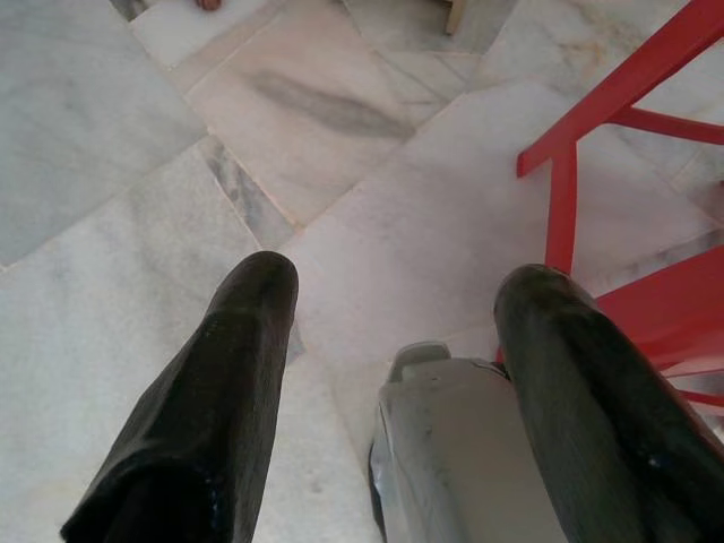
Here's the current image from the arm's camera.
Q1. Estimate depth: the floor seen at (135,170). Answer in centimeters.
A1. 64.1 cm

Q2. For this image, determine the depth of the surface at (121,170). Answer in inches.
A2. 25.2 in

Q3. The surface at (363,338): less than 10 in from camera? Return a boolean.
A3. False

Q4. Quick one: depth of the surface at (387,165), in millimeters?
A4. 646 mm

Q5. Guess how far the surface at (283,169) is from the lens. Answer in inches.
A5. 25.3 in

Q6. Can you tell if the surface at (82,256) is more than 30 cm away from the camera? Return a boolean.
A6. True

